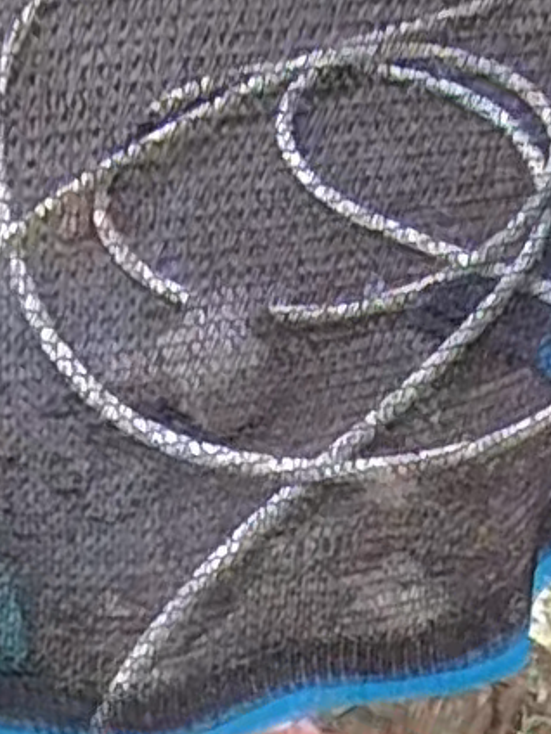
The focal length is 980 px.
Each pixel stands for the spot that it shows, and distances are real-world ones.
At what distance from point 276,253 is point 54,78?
0.400ft

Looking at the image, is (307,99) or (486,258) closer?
(307,99)

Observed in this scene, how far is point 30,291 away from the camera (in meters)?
0.438

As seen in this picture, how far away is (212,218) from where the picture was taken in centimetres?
44.7

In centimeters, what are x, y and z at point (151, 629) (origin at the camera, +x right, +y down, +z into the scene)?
(-6.5, 13.7, 50.8)

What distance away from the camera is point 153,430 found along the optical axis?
18.64 inches

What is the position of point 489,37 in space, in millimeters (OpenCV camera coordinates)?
(99, -151, 459)

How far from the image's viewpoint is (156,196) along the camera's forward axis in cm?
43.5

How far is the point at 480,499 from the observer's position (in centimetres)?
55.7

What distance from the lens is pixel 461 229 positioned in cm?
49.5

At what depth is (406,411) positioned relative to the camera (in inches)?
20.52

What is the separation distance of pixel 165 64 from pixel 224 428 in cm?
17.0

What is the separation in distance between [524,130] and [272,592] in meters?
0.270

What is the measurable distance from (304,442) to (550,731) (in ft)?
1.062

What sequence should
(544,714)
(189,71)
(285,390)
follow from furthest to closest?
(544,714), (285,390), (189,71)

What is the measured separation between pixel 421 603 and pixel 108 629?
0.176m

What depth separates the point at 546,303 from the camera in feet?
1.809

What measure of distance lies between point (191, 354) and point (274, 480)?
8.2 centimetres

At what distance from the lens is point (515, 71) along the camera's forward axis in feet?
1.548

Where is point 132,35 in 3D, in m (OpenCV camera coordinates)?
(-0.057, -0.133, 0.408)

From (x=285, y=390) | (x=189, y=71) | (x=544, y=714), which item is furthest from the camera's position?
(x=544, y=714)

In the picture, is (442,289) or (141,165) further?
(442,289)
